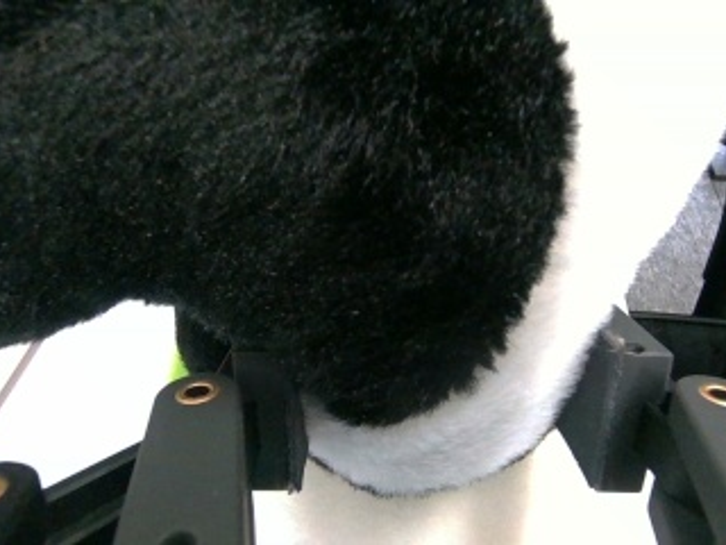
Does the spot at [107, 434] sit beyond the 60 centimetres mark from the camera?
A. No B. Yes
-> A
Does the spot at [559, 480] sit beyond the 10 centimetres mark from the camera?
A. No B. Yes
-> B
Does the spot at [257, 425] sit beyond the 17 centimetres mark from the camera?
A. Yes B. No
-> B
Does the spot at [591, 507] sit beyond the 9 centimetres mark from the camera?
A. Yes B. No
-> A
Does the spot at [711, 173] sit beyond the 210 centimetres mark from the camera?
A. No B. Yes
-> A
